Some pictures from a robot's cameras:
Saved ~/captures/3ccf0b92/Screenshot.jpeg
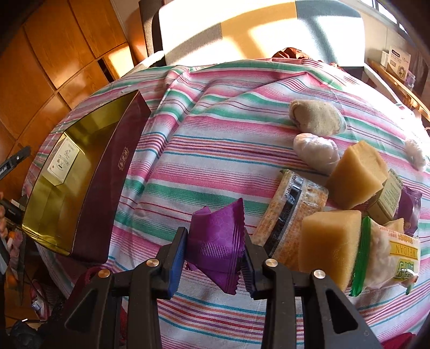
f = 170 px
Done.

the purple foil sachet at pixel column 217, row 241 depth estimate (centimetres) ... 9.3
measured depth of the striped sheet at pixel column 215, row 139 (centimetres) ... 20.7
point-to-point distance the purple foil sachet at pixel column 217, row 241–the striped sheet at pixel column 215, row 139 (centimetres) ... 14.7
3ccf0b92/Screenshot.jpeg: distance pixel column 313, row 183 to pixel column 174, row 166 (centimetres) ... 15.5
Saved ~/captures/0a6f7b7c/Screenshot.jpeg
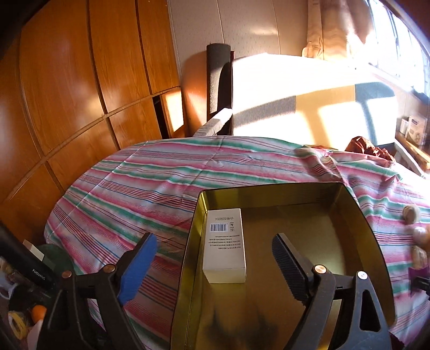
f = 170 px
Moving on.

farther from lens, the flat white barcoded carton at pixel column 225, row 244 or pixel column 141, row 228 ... pixel column 141, row 228
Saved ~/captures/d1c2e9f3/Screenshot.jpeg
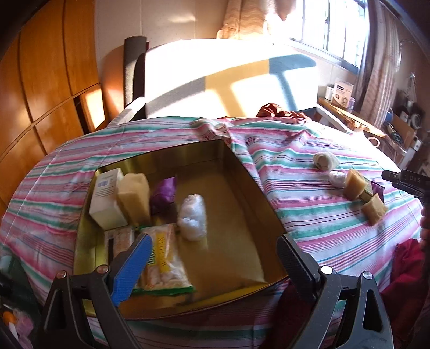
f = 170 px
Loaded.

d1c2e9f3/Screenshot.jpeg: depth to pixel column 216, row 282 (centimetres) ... 19.1
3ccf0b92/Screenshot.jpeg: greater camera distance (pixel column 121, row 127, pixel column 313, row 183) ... pixel column 121, row 127
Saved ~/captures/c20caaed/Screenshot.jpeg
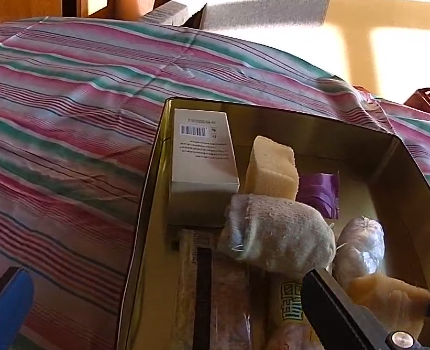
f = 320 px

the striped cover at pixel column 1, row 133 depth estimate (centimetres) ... 30.2
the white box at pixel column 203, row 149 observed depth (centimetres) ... 26.0
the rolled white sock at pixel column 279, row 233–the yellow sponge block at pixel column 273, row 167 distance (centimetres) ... 5.9
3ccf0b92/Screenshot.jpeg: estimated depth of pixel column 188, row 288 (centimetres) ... 12.7
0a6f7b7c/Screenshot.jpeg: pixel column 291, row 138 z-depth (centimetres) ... 85.8
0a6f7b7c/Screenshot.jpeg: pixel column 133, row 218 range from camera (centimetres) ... 32.8
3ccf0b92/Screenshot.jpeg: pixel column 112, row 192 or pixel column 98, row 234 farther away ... pixel column 112, row 192
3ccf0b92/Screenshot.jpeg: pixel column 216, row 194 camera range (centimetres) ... 17.0
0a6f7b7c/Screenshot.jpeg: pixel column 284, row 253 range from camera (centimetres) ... 9.2
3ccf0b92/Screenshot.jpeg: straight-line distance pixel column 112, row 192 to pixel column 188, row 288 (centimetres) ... 14.0
